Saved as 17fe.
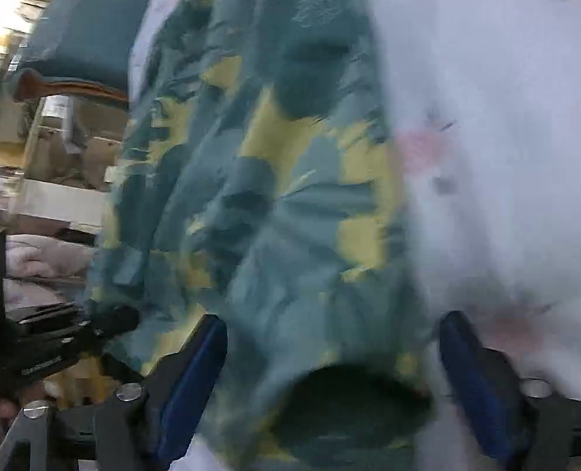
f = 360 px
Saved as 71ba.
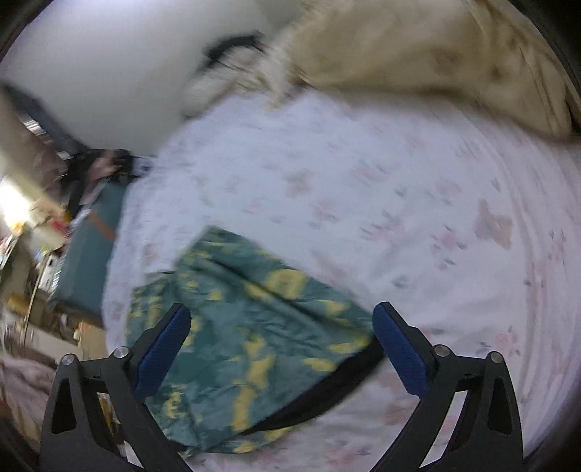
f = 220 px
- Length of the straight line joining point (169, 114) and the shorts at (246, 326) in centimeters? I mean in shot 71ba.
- Roughly 150.7 cm in a straight line.
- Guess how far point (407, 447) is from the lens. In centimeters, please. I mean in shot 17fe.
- Roughly 10.7 cm.
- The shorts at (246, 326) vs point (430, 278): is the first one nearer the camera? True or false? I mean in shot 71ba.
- false
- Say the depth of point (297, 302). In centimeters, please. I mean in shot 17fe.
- Roughly 13.4 cm from the viewpoint.
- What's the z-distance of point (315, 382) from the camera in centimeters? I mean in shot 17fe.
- Its depth is about 11.8 cm.
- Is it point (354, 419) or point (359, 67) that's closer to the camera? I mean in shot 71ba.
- Point (354, 419), it seems.
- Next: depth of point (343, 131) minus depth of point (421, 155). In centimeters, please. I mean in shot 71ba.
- Point (343, 131) is 11.1 cm farther back.
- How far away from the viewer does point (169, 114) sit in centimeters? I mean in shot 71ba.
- Somewhere near 119.3 cm.
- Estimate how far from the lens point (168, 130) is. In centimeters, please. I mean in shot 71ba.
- The depth is 125.6 cm.
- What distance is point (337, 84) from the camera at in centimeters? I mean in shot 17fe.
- Roughly 15.2 cm.
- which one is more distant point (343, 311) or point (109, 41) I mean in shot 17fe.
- Point (109, 41), by depth.
